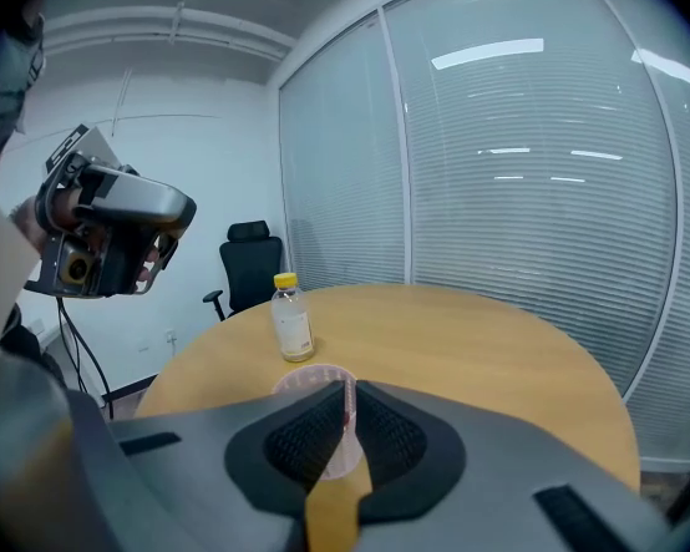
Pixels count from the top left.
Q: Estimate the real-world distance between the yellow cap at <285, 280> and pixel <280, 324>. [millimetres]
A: 83 millimetres
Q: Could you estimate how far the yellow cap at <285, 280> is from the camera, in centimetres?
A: 32.8 centimetres
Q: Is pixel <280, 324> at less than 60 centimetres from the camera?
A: yes
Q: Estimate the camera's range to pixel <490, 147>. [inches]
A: 21.0 inches
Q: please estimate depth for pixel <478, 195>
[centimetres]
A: 61.5 centimetres
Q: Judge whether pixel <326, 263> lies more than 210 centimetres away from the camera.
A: no
